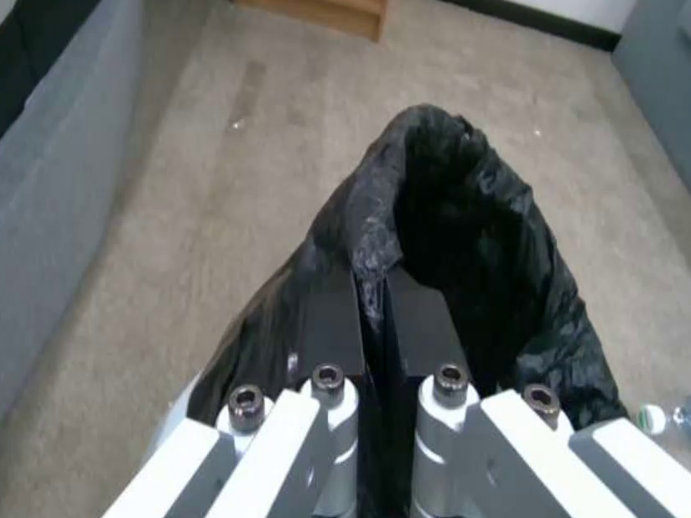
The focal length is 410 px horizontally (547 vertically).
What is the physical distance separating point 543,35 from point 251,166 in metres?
1.137

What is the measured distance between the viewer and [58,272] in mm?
494

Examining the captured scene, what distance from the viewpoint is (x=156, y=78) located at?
0.841 metres

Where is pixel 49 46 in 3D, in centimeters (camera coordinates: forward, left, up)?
(47.0, 34.5, 18.6)

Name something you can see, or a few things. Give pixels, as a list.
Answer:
- black bag liner [462, 223]

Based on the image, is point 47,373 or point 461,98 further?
point 461,98

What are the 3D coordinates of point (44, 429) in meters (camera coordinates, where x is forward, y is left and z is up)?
(0.450, 0.343, -0.146)

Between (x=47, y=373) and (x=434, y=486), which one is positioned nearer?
(x=434, y=486)

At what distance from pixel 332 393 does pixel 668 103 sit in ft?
4.670

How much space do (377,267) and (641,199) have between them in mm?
1114

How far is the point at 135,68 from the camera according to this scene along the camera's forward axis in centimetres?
75.5

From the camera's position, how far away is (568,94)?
120.5 centimetres

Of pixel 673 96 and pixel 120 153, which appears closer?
pixel 120 153

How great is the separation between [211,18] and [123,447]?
2.690ft

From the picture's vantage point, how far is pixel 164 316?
559 mm

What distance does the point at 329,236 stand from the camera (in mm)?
133

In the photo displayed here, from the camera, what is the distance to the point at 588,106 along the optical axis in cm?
119.3

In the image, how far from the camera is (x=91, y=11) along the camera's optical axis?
556 mm
